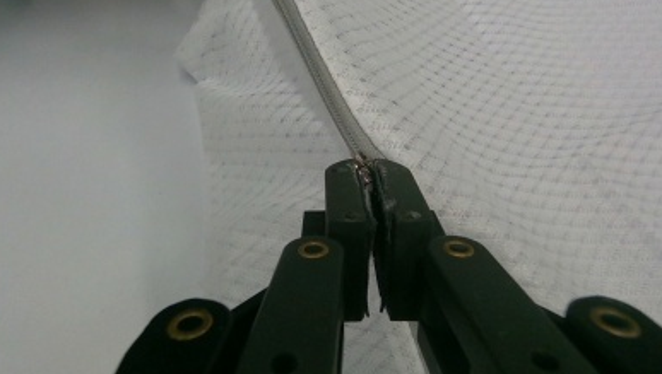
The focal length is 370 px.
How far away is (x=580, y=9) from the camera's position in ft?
0.630

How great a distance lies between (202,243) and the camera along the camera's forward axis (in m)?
0.163

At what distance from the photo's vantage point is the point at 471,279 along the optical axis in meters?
0.063

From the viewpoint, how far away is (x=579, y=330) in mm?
55

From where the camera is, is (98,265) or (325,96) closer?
(325,96)

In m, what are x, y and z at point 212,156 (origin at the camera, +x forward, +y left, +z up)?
(0.181, 0.057, 0.015)

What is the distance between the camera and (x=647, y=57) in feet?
0.566

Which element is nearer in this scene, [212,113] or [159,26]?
[212,113]

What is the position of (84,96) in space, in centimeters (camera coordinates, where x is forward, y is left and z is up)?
(21.3, 13.9, 5.2)

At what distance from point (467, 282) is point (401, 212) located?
21mm

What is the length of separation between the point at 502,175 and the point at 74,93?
0.763 ft

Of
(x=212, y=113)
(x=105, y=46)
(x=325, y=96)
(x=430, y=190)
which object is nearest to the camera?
(x=325, y=96)

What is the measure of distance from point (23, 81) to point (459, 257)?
0.881 ft

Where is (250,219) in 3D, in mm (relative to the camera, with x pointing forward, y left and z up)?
(160, 34, -14)

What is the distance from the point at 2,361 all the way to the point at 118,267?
5.3cm

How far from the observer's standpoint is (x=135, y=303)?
156 mm

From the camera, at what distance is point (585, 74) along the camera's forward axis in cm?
17.3

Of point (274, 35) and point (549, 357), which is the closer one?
point (549, 357)

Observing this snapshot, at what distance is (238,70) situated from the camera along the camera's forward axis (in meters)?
0.175

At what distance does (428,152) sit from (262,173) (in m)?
0.072

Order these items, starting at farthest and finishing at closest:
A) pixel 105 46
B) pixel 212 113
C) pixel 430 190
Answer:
1. pixel 105 46
2. pixel 212 113
3. pixel 430 190

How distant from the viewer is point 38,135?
0.670ft
